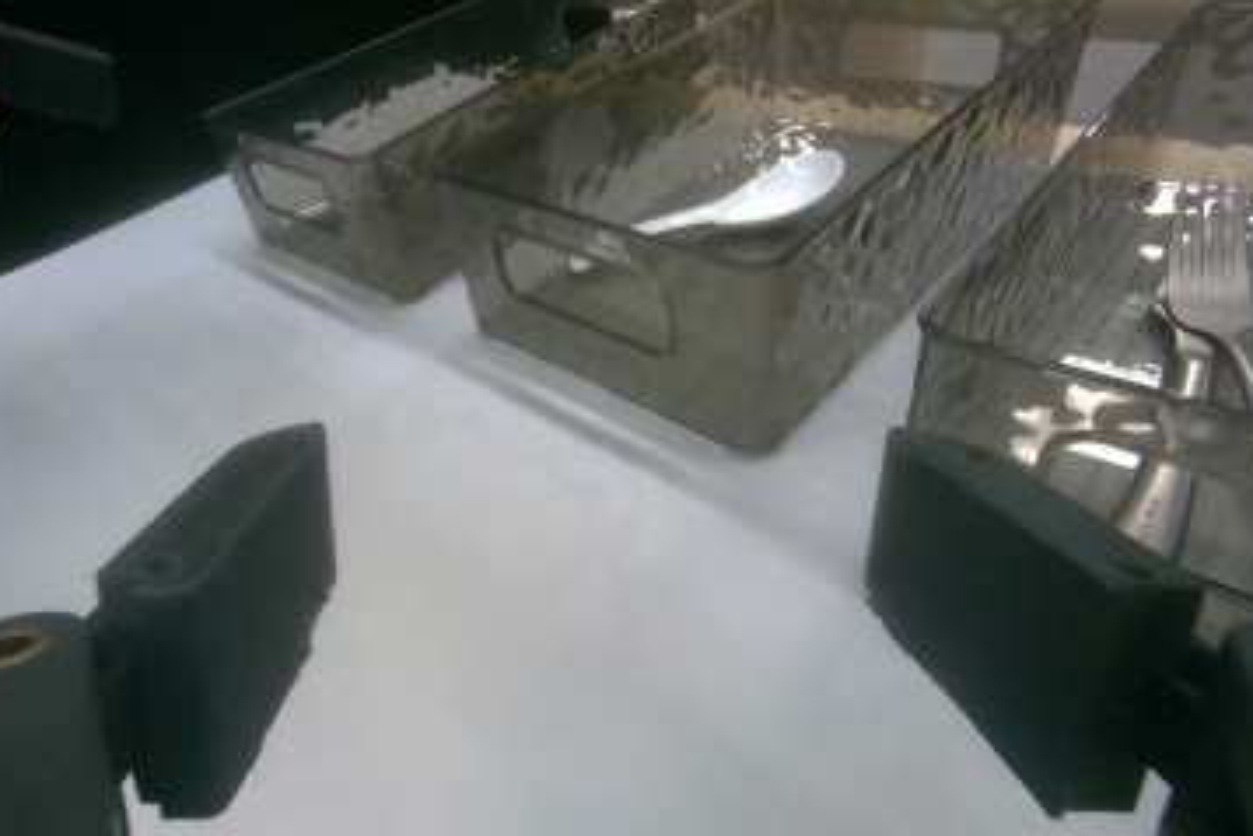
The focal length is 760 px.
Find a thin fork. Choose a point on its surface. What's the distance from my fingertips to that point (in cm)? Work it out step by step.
Where the fingertips would meet: at (591, 461), depth ≈ 11.2 cm
Thin fork: at (1209, 285), depth ≈ 28.3 cm
Forward = object depth - fingertip depth = 28.3 - 11.2 = 17.1 cm
Right of the fingertips ≈ 24.6 cm
Down from the fingertips ≈ -5.6 cm
Total distance = sqrt(forward^2 + right^2 + down^2) = sqrt(17.1^2 + 24.6^2 + (-5.6)^2) = 30.5 cm
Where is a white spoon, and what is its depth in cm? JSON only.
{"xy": [792, 183], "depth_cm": 35.7}
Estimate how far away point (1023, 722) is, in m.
0.074
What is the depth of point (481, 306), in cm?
32.8
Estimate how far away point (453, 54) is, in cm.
51.4
